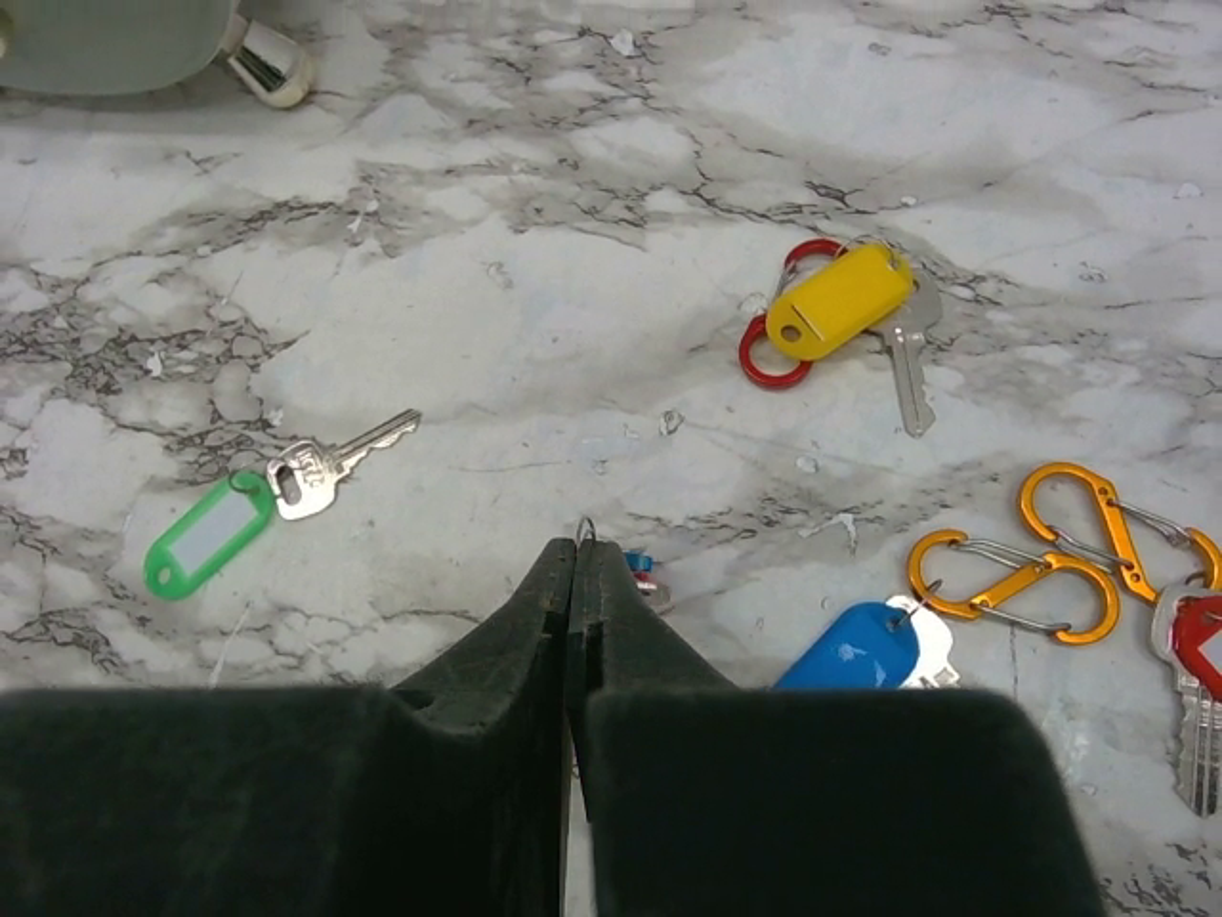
Query: Does the red-tagged key @ (1194,629) or the green-tagged key @ (222,524) sit farther from the camera? Answer in JSON.
Result: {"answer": "green-tagged key"}
Query: Estimate the distance that separates the red-tagged key @ (1194,629) and the green-tagged key @ (222,524). (Unit: meters) Answer in JSON.
Result: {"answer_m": 0.271}
Query: Can the hand, opened 0.05 m, get around the yellow tag? Answer in JSON.
Result: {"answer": true}
Query: For this image, determine the depth of the blue-tagged key @ (867,648). (Unit: meters) Answer in JSON.
Result: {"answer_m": 0.192}
Query: distance from camera to the yellow tag, in meters? Answer in JSON.
Result: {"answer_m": 0.218}
